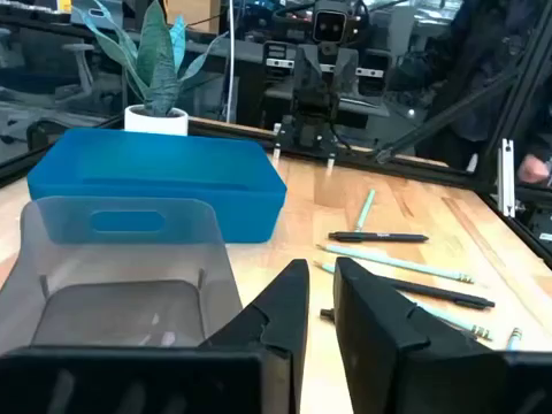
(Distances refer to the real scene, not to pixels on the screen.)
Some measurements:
**how far between the spot at x=248, y=115 and the spot at x=37, y=275
Roughly is fine. Tell me briefly.**
78 centimeters or so.

**How far away from the viewer does the spot at x=216, y=94 sit? Roughly is fine. Tell me briefly.**
100 centimeters, roughly.

**How far is the spot at x=198, y=317 from me, looking through this camera? Roughly is fine. Tell me briefly.**
32 centimeters from the camera.

**hey which is further back, the spot at x=237, y=362 or the spot at x=37, y=275
Answer in a sentence.**
The spot at x=37, y=275 is further.

**I need to know which is nearer the camera, the spot at x=248, y=115 or the spot at x=395, y=382. Tell me briefly.**
Should be the spot at x=395, y=382.

**How far away does the spot at x=25, y=98 sit from the point where this was shot? Roughly is fine. Tell me briefly.**
Looks like 308 centimeters.

**Please estimate how far the spot at x=237, y=362 lies from the spot at x=25, y=98. Roughly is fine. Tell me briefly.**
Best guess: 377 centimeters.

